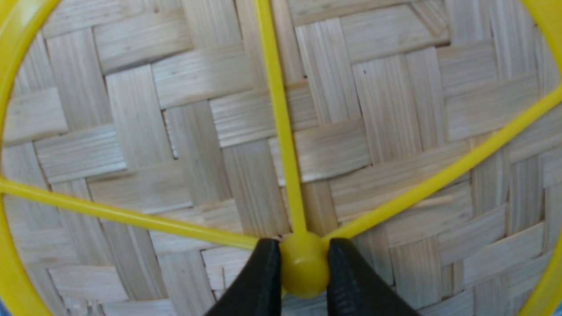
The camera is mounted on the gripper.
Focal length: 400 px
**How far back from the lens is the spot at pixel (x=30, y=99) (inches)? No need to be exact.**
Approximately 5 inches.

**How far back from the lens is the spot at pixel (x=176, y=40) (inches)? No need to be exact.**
Approximately 4 inches.

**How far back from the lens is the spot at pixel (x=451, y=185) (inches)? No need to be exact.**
Approximately 5 inches.

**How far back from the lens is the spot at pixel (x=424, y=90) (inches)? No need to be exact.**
Approximately 5 inches.

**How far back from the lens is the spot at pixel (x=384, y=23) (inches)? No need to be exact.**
Approximately 4 inches.

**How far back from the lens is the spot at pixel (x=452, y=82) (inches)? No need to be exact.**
Approximately 5 inches.

